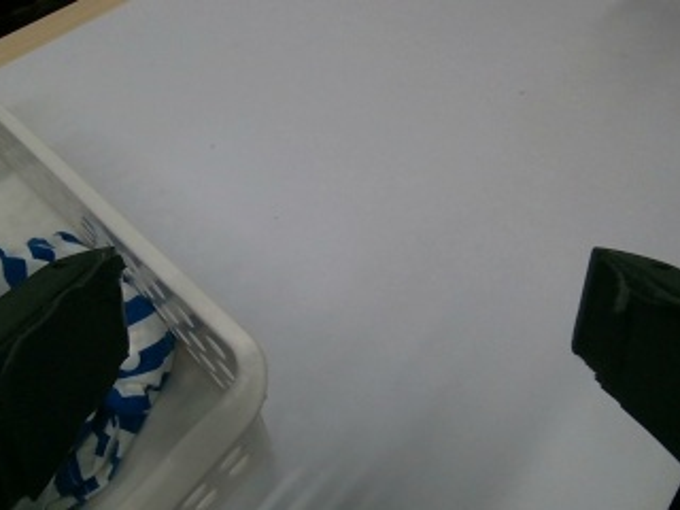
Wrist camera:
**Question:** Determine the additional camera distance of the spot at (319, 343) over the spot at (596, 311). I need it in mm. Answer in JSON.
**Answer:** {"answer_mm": 117}

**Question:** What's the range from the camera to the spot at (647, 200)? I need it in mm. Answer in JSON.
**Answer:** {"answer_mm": 238}

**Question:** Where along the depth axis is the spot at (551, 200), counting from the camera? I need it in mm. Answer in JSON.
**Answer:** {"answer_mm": 241}

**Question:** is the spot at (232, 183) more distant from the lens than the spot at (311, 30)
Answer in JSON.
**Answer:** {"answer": false}

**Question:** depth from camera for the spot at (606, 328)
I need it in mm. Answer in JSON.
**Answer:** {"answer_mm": 84}

